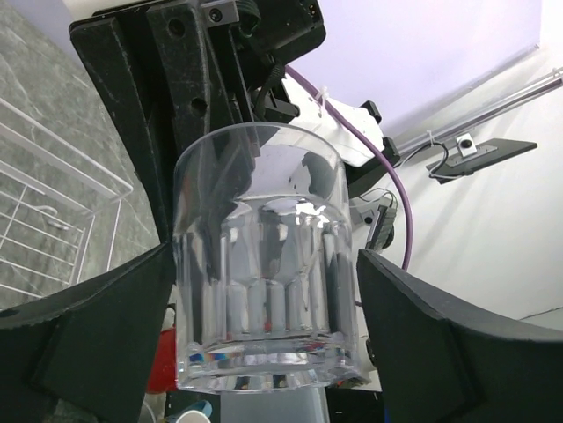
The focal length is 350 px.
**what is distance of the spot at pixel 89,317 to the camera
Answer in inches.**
Maybe 3.3 in.

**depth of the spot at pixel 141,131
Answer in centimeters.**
That's 15.6 cm.

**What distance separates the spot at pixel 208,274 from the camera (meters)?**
Somewhere near 0.115 m.

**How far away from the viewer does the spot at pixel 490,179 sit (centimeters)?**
It's roughly 122.0 cm from the lens.

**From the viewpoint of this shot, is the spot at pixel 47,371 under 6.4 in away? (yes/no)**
yes

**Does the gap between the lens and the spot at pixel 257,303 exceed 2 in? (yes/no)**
yes

